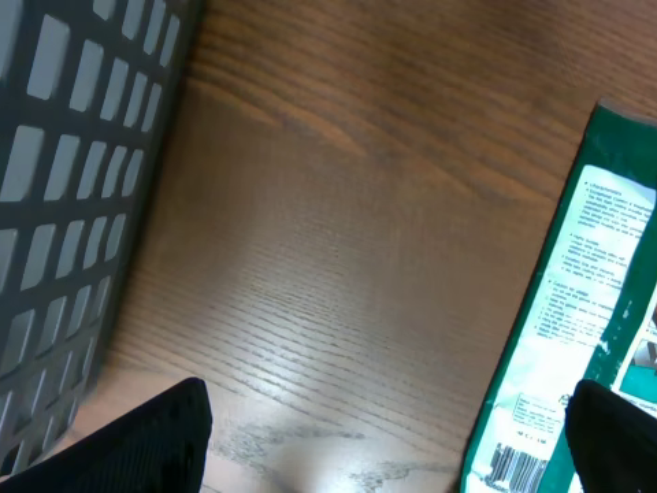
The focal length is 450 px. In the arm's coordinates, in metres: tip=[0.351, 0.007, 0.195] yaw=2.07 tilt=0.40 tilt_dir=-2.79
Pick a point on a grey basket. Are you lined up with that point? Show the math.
Grey basket: at (63, 66)
Where the gripper would land: (365, 277)
Offset right in the picture ≈ -0.108 m
Offset up in the picture ≈ 0.091 m
Picture right, in the arm's axes = (cos(yaw), sin(yaw)) = (cos(2.07), sin(2.07)) = (-0.479, 0.878)
Picture up, in the arm's axes = (-sin(yaw), cos(yaw)) = (-0.878, -0.479)
Move = offset right * picture right + offset up * picture up = -0.108 * (-0.479, 0.878) + 0.091 * (-0.878, -0.479) = (-0.028, -0.138) m
New position = tip + move = (0.351, 0.007) + (-0.028, -0.138) = (0.323, -0.131) m
Length of the move = sqrt((-0.028)^2 + (-0.138)^2) = 0.141 m
Lined up (within 0.02 m)? 0.141 >= 0.02, so no
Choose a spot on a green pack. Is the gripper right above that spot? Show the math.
Green pack: at (650, 237)
Where the gripper would land: (365, 277)
Offset right in the picture ≈ 0.186 m
Offset up in the picture ≈ 0.030 m
Picture right, in the arm's axes = (cos(yaw), sin(yaw)) = (cos(2.07), sin(2.07)) = (-0.479, 0.878)
Picture up, in the arm's axes = (-sin(yaw), cos(yaw)) = (-0.878, -0.479)
Move = offset right * picture right + offset up * picture up = 0.186 * (-0.479, 0.878) + 0.030 * (-0.878, -0.479) = (-0.115, 0.149) m
New position = tip + move = (0.351, 0.007) + (-0.115, 0.149) = (0.236, 0.156) m
Length of the move = sqrt((-0.115)^2 + 0.149^2) = 0.188 m
Lined up (within 0.02 m)? 0.188 >= 0.02, so no
